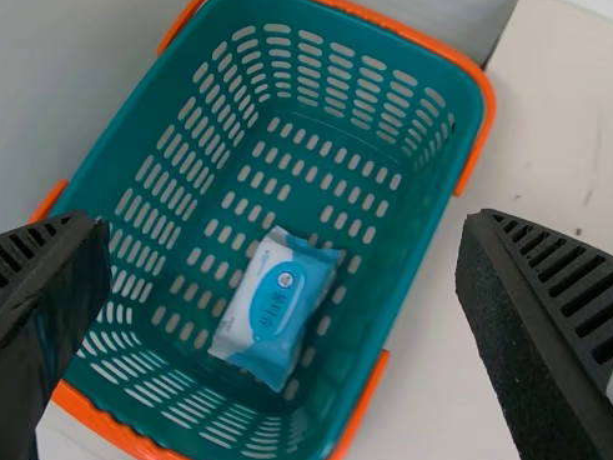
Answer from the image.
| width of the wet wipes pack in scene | 7.5 cm |
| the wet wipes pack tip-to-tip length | 14.4 cm |
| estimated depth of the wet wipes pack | 47.7 cm |
